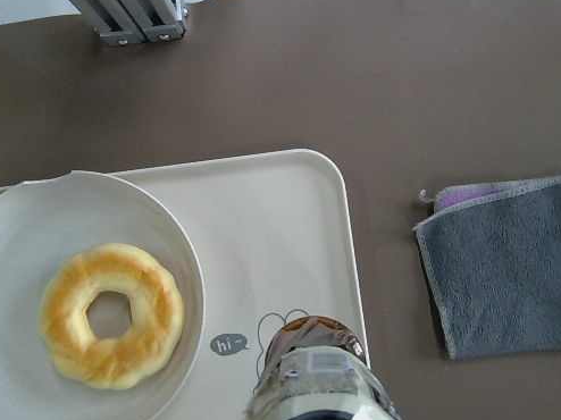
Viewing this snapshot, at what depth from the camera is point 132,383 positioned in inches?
15.12

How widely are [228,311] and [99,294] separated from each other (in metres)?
0.10

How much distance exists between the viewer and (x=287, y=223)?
1.349 feet

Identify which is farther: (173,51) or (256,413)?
(173,51)

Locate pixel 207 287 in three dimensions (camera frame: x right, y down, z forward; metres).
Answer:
(-0.057, 0.060, 0.410)

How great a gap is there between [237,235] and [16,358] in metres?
0.19

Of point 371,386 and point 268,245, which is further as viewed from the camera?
point 268,245

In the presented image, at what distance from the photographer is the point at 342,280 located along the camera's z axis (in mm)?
407

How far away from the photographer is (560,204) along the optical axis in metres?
0.40

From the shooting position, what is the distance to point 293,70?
42.0cm

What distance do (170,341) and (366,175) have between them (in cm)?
19.3

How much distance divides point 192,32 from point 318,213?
0.18m

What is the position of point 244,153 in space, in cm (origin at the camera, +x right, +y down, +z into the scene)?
(-2.8, -4.5, 41.6)

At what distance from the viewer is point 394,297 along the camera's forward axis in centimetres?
40.7

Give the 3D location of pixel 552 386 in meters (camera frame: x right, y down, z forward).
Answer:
(0.205, 0.133, 0.399)

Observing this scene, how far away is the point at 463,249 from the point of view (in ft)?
1.31

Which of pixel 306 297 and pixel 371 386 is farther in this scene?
pixel 306 297

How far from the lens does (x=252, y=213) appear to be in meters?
0.41

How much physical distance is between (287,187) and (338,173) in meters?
0.04

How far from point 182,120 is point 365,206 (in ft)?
0.53

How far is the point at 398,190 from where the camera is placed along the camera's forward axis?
0.41m
